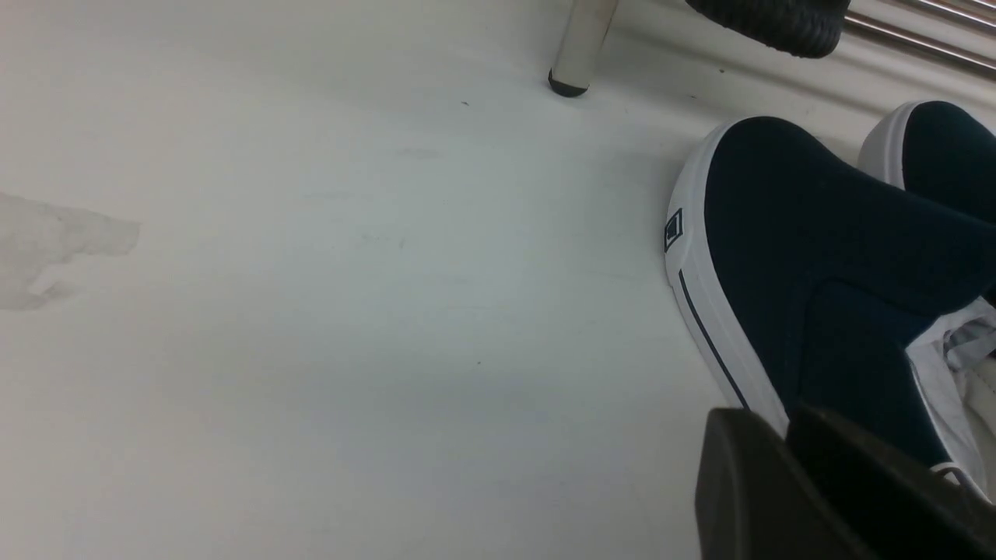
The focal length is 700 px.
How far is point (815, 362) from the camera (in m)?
0.230
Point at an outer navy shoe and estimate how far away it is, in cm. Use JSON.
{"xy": [825, 263], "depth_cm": 24.3}
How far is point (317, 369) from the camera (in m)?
0.229
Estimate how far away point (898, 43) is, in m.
0.550
